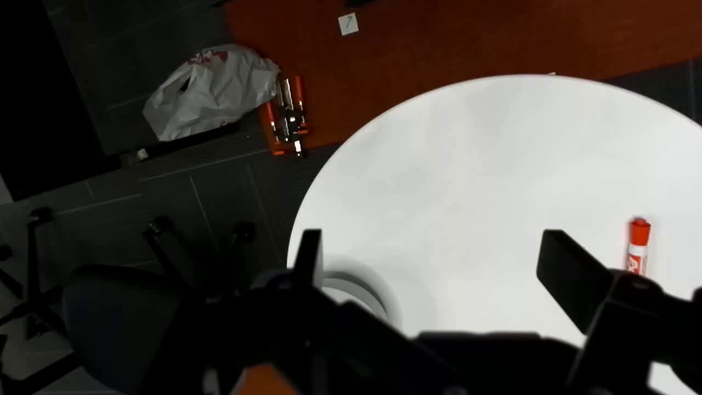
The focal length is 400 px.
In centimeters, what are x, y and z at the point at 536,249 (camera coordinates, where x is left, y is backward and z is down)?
(-21.7, -48.2, 6.1)

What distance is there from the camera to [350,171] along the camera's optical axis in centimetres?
51.2

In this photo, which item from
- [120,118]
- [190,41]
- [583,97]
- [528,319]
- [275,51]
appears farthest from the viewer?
[120,118]

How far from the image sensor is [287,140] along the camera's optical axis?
4.167ft

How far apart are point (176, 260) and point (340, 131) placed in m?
0.89

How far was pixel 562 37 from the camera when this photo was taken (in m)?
0.98

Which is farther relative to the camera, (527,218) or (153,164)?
(153,164)

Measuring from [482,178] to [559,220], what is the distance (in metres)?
0.10

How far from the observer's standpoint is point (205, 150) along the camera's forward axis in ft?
4.62

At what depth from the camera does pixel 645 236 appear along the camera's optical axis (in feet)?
1.45

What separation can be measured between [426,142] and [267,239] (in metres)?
1.09

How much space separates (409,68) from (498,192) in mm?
725

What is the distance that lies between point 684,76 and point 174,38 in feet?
4.76

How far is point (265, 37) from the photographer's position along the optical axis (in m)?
1.19

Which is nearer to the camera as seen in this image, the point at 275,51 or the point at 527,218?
the point at 527,218

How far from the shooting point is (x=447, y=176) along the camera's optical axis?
0.48 metres

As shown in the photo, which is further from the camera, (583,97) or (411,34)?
(411,34)

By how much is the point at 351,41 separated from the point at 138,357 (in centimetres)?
112.7

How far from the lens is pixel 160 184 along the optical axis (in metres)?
1.51

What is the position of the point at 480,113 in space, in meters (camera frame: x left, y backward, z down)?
(-0.139, -0.448, -0.095)

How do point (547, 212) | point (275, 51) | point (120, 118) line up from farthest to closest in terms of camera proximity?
point (120, 118), point (275, 51), point (547, 212)

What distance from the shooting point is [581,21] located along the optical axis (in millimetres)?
960

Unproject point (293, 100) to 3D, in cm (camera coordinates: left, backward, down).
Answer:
(18.9, -122.9, -30.2)
